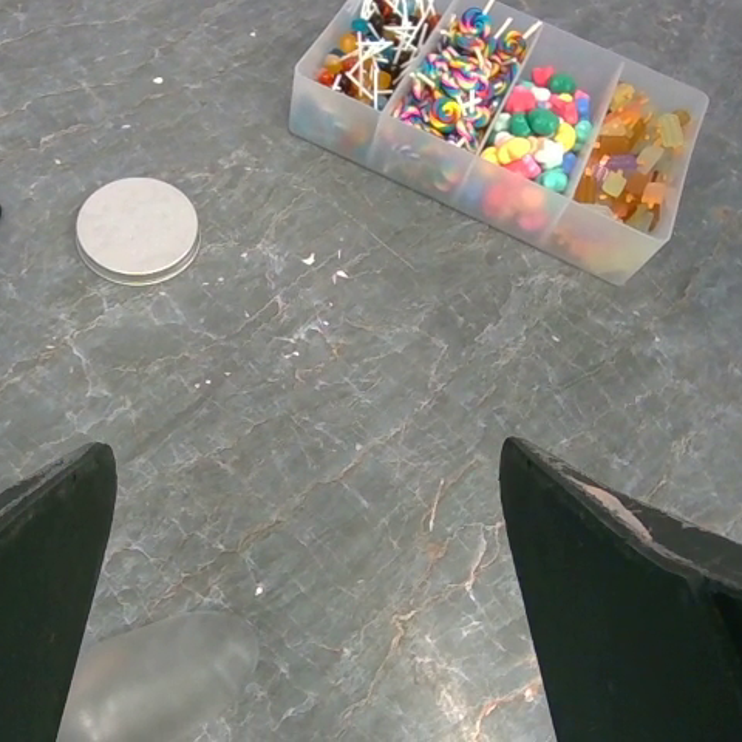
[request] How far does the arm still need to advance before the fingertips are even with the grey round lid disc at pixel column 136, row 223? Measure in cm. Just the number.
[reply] 29.1
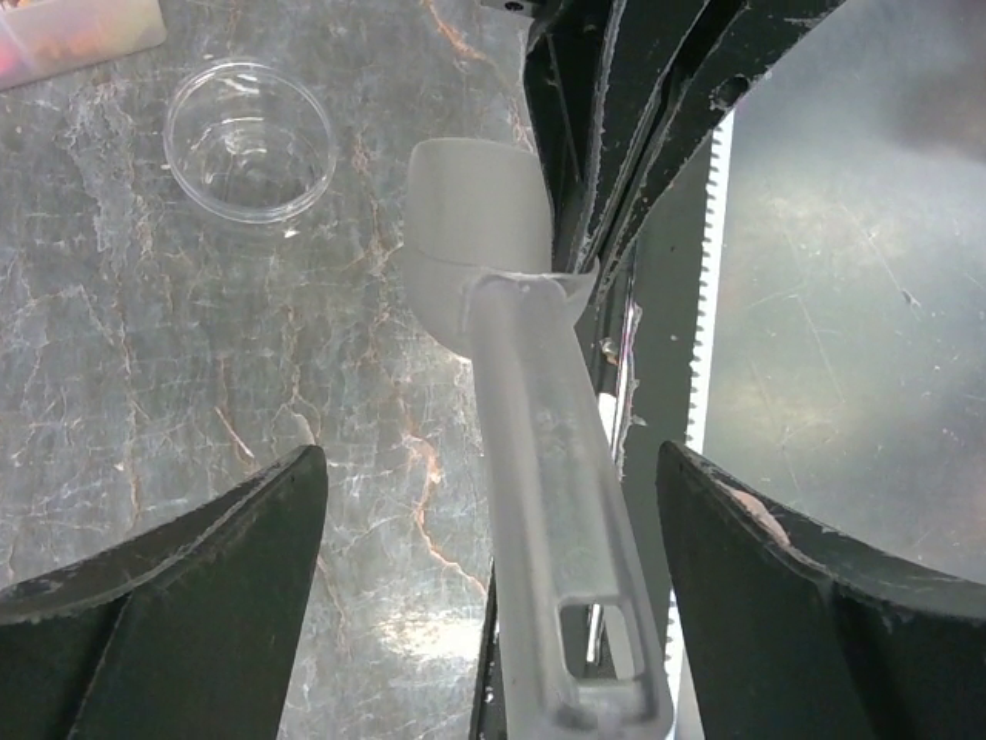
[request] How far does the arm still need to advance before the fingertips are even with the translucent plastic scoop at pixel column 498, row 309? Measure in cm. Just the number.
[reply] 2.8
